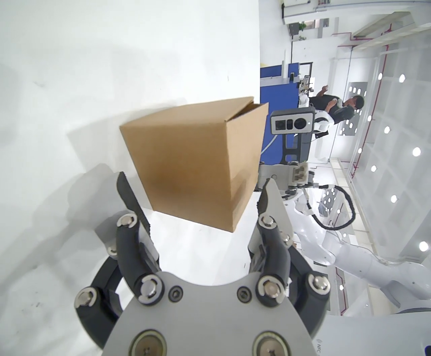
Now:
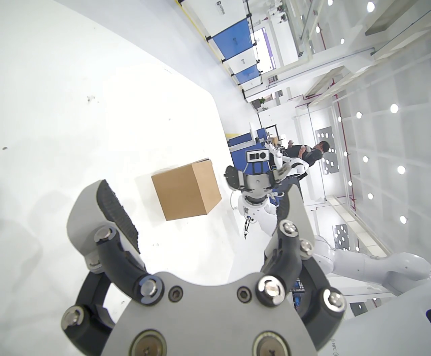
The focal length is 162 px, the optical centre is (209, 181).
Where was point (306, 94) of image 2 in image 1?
[355, 33]
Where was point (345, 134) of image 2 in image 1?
[379, 96]
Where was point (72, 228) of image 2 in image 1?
moved
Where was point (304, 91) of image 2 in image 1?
[354, 28]
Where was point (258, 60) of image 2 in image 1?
out of view
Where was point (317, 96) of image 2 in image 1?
[366, 40]
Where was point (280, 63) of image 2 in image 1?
out of view
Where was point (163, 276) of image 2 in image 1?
on the gripper
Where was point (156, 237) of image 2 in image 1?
hidden
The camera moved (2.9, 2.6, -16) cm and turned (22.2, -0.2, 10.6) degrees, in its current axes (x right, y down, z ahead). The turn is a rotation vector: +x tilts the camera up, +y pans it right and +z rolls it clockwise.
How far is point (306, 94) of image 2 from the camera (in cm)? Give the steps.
Same point in image 1: (355, 33)
Lens distortion: too large to triangulate
Estimated depth ≈ 633.1 cm
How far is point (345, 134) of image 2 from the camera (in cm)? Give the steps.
Same point in image 1: (379, 96)
Lens distortion: too large to triangulate
Estimated depth ≈ 579.8 cm
